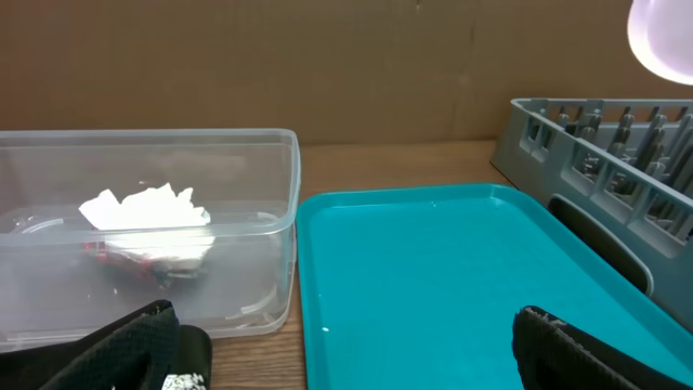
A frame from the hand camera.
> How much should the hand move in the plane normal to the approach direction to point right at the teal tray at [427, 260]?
Right 3.2 inches, down 5.8 inches
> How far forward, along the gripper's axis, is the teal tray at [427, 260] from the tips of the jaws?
About 8.9 inches
